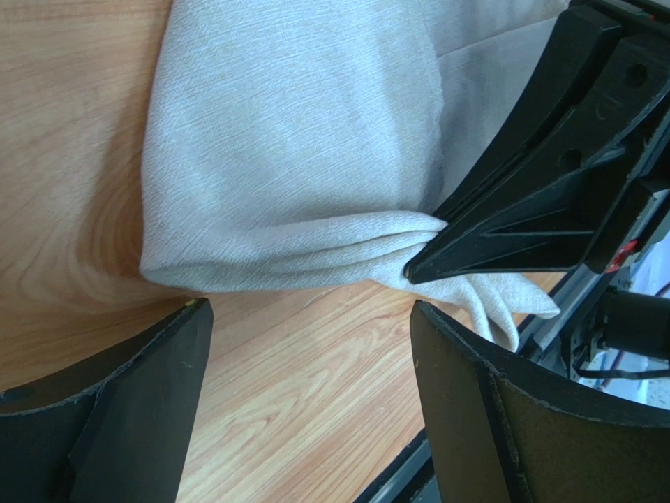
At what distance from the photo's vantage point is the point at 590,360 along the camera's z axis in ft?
1.58

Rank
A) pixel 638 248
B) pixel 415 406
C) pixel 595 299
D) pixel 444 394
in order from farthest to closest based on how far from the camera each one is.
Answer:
1. pixel 595 299
2. pixel 415 406
3. pixel 638 248
4. pixel 444 394

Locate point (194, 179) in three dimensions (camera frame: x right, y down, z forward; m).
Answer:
(-0.044, -0.023, 0.141)

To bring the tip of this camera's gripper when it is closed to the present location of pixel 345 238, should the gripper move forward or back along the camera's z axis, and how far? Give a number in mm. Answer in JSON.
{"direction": "forward", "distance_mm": 28}

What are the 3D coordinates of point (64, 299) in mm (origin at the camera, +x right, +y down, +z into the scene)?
(-74, 13, 119)

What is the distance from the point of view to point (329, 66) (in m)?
0.17

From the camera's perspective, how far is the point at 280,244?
0.522 ft

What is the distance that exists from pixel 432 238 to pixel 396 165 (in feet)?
0.12

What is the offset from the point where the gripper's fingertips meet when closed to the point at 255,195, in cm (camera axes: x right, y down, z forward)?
(-2.0, -4.0, 1.0)

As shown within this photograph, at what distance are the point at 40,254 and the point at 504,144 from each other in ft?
0.57

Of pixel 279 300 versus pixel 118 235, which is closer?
pixel 118 235

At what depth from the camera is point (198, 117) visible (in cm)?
13.9

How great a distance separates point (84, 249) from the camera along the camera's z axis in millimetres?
122

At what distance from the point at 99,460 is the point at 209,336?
0.08 metres

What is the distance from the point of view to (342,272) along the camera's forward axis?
7.34 inches

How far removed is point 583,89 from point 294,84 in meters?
0.11

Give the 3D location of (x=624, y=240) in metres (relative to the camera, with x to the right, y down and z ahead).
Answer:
(0.120, -0.004, 0.194)

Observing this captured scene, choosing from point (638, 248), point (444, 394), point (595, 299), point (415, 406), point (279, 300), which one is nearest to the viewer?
point (444, 394)

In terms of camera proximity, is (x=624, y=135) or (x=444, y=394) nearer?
(x=444, y=394)

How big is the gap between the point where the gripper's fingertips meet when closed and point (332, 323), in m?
0.05

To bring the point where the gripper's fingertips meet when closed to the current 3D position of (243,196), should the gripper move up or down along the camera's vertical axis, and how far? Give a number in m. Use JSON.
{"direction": "up", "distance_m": 0.039}

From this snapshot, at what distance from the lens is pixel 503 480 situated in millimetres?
79

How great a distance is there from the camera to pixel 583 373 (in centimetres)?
46.9

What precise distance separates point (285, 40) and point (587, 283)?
0.42 meters

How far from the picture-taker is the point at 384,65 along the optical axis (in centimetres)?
19.4

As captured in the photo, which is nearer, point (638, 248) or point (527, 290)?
point (638, 248)

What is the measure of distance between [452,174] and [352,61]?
0.09m
